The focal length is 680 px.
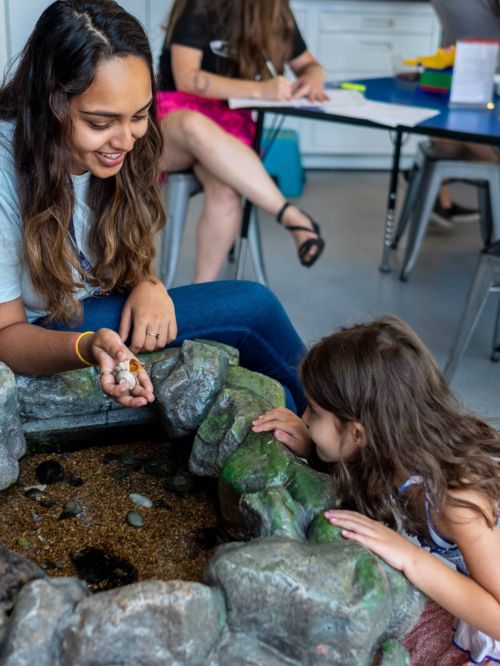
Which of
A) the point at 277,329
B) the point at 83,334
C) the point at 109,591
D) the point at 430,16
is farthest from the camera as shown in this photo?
the point at 430,16

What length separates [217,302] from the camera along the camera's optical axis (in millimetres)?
1336

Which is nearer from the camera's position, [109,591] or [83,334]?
[109,591]

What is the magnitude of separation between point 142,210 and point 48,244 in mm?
218

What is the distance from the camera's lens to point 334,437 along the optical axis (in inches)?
36.8

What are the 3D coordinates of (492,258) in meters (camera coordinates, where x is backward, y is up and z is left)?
(-1.87, 0.20, -0.67)

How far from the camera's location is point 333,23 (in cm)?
405

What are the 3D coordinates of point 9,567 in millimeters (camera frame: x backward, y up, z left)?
(-713, -246, 251)

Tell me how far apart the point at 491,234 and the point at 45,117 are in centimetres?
233

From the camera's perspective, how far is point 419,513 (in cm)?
92

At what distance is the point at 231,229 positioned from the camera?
2.38 m

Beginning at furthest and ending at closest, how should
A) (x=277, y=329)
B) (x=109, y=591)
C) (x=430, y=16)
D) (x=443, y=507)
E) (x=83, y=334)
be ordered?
(x=430, y=16) > (x=277, y=329) > (x=83, y=334) > (x=443, y=507) > (x=109, y=591)

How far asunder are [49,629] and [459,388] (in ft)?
5.48

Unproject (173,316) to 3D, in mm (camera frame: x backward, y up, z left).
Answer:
(-1257, 30, 141)

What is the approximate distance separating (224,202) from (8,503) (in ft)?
4.98

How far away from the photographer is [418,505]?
0.92 metres

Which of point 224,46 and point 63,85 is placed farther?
point 224,46

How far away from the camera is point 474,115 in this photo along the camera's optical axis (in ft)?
7.15

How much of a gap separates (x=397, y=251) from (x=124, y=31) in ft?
7.73

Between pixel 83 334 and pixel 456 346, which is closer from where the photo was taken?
pixel 83 334

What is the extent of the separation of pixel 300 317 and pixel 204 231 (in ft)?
1.57

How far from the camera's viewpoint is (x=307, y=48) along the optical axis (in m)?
2.62

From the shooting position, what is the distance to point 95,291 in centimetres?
127
